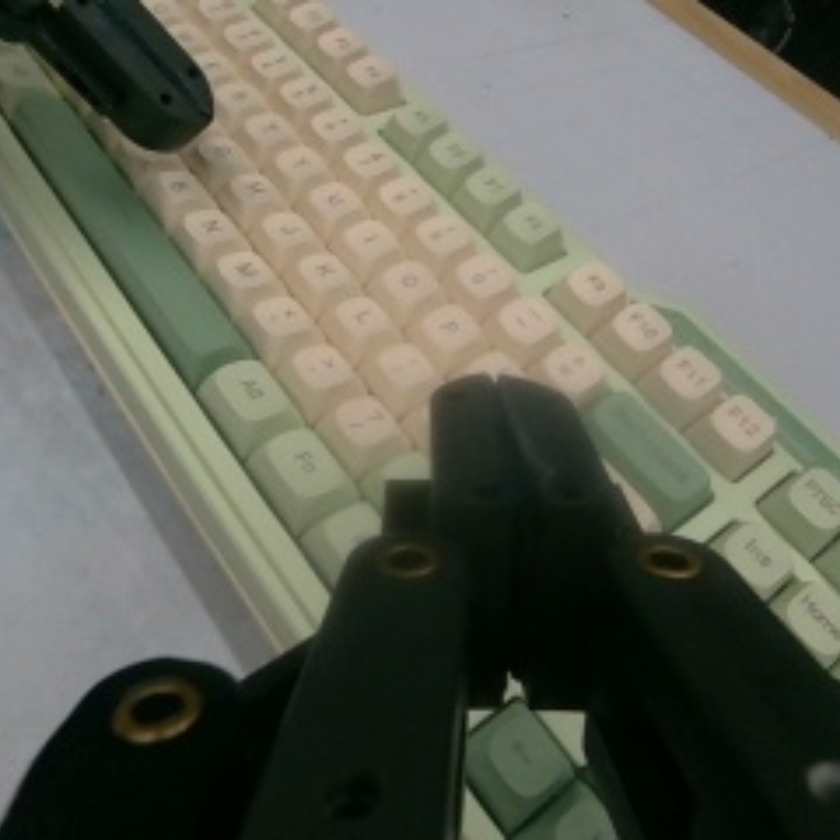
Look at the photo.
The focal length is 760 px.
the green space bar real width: 0.016 meters.
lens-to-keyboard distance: 0.207 meters.
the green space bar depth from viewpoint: 0.187 meters.
